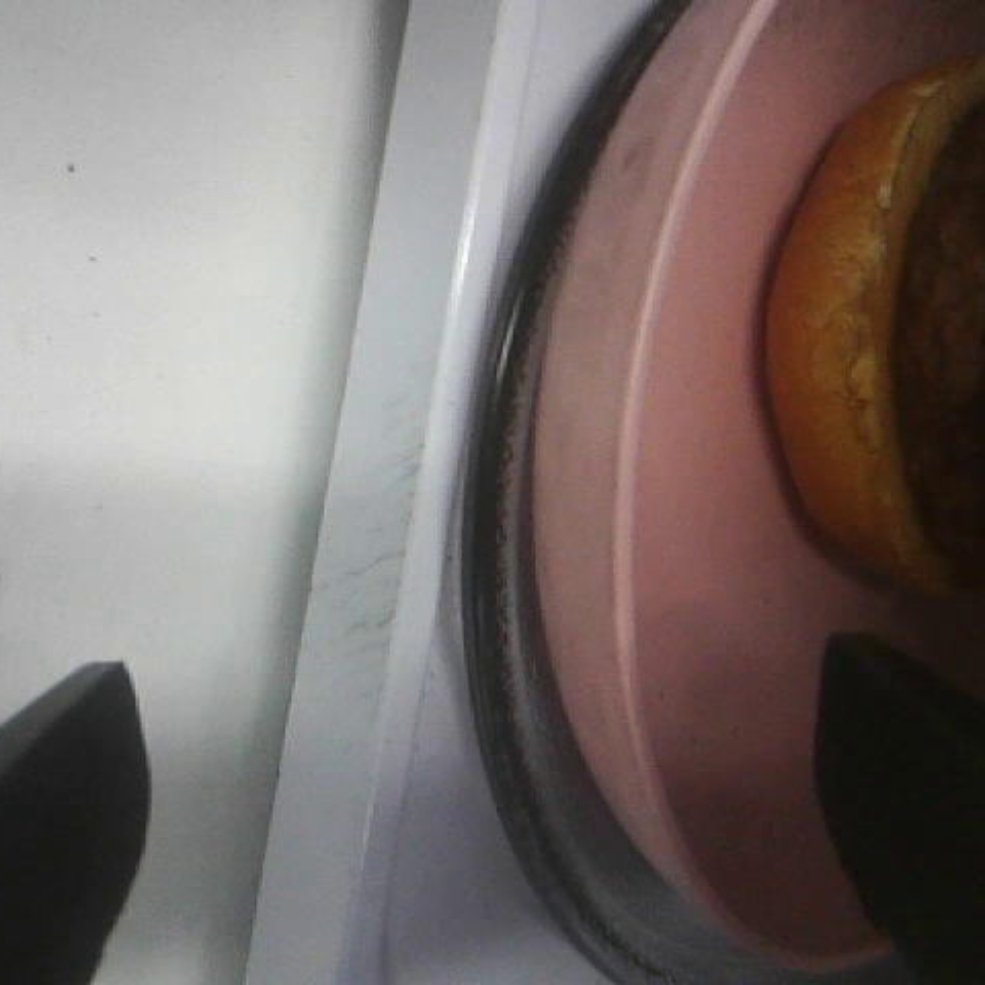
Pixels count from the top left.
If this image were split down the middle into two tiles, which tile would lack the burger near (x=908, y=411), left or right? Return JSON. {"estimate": "left"}
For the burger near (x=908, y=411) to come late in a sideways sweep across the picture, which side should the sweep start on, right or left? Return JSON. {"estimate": "left"}
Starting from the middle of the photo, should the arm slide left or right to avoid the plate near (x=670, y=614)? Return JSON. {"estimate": "left"}
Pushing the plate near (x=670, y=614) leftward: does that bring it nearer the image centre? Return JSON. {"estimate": "yes"}
